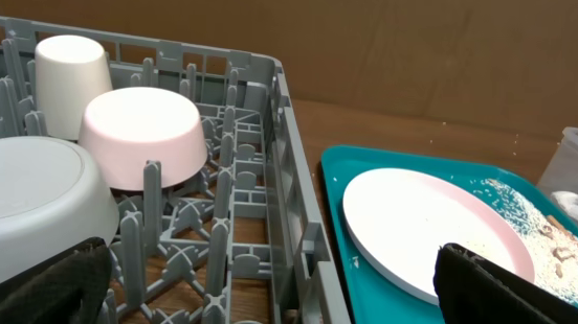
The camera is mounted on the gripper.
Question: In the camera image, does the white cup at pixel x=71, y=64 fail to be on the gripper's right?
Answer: yes

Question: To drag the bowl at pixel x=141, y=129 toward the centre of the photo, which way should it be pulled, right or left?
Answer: right

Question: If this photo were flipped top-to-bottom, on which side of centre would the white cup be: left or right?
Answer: left

